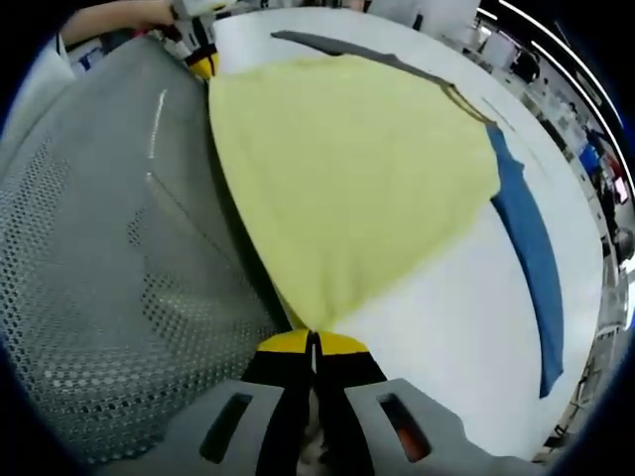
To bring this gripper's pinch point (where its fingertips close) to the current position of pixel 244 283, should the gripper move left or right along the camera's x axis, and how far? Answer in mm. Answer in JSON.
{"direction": "left", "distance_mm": 59}

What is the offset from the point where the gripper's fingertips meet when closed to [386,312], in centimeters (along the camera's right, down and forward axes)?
(3.7, -0.6, 0.1)

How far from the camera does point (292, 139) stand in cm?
18.0

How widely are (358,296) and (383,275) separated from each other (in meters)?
0.022

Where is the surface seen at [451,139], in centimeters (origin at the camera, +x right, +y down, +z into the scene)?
(17.0, -12.3, 19.8)

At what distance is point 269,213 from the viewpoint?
0.488 ft

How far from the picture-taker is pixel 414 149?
183mm

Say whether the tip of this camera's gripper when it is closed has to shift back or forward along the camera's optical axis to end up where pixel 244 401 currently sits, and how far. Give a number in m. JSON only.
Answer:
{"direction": "back", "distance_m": 0.074}

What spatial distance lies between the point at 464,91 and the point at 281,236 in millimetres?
507

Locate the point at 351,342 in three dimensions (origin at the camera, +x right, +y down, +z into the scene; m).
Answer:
(0.019, 0.051, 0.094)

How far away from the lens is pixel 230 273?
14.1cm

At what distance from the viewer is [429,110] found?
22.0 cm

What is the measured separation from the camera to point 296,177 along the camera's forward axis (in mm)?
163

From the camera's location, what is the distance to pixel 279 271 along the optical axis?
0.443ft

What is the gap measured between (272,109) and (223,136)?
0.210ft

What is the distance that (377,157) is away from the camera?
176 millimetres

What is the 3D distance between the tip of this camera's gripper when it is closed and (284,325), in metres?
0.031

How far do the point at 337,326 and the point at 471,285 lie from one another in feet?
0.386

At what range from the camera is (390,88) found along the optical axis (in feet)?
0.769

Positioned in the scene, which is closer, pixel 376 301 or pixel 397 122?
pixel 376 301

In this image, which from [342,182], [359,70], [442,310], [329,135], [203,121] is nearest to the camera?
[442,310]

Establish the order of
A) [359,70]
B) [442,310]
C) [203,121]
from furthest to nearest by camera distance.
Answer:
[359,70], [203,121], [442,310]

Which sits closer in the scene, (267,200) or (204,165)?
(267,200)

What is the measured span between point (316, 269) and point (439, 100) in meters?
0.330

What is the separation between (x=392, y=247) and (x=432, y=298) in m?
0.050

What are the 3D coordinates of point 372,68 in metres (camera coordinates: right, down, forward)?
(0.099, -0.287, 0.259)
